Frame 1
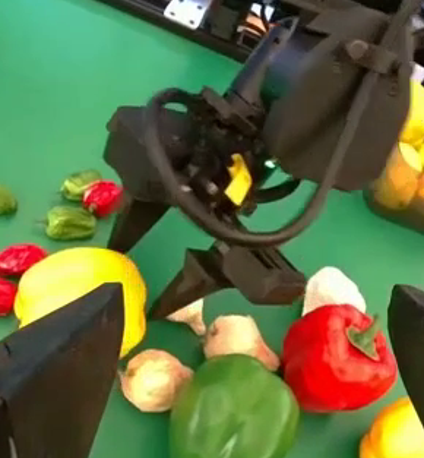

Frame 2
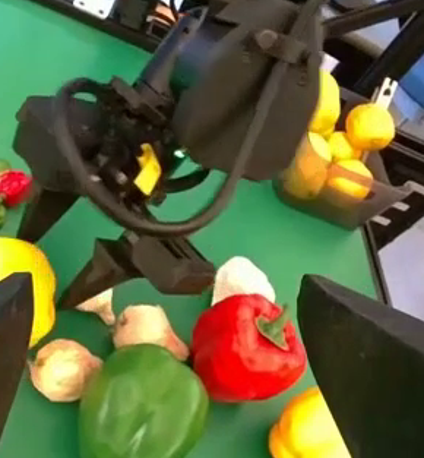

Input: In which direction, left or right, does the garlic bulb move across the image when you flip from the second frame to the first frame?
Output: right
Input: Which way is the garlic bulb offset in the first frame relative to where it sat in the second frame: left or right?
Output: right
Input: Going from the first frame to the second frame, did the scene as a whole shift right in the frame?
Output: no
